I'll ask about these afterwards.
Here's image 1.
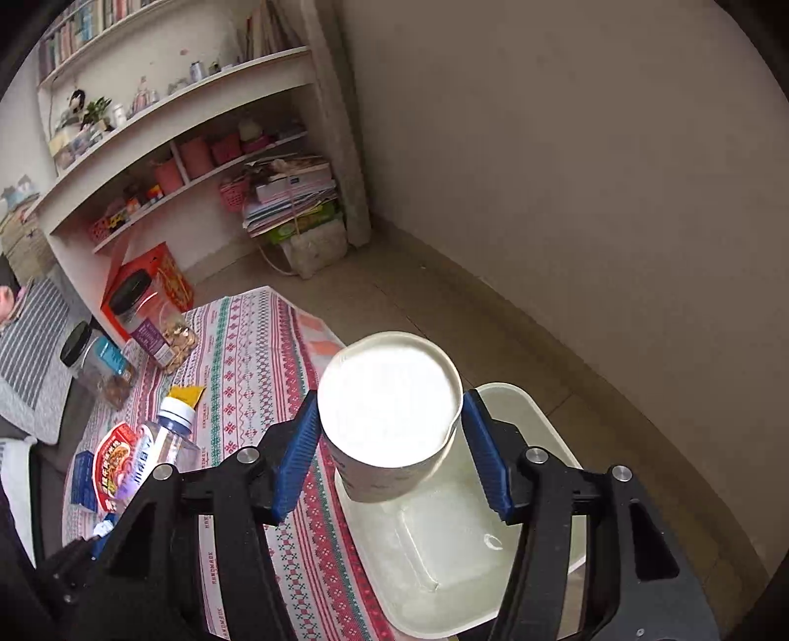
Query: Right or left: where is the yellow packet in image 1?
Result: left
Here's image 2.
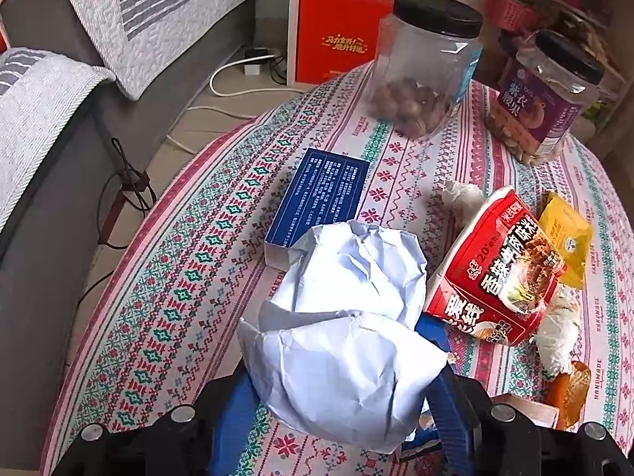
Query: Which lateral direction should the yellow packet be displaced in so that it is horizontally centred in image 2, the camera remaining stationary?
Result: left
